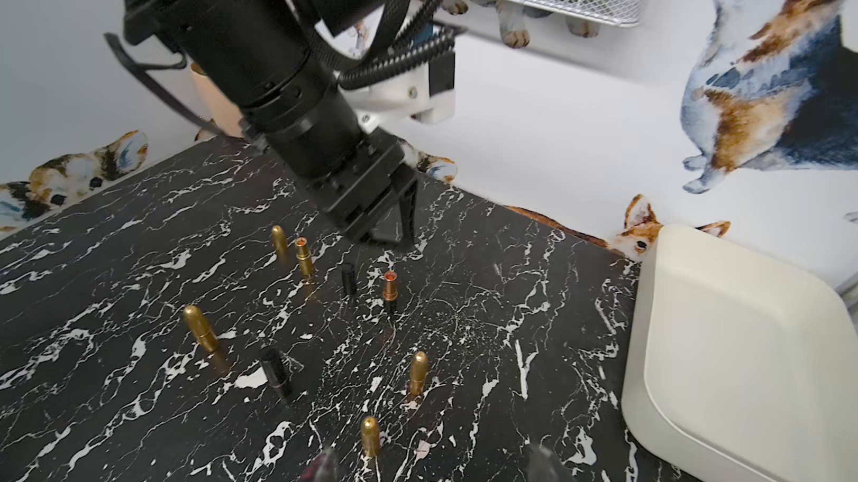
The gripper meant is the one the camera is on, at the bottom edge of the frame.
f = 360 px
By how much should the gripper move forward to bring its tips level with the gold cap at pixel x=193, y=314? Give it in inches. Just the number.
10.6
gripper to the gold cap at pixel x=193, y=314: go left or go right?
left
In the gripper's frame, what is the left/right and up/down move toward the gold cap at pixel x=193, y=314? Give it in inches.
left: 10.9; down: 5.3
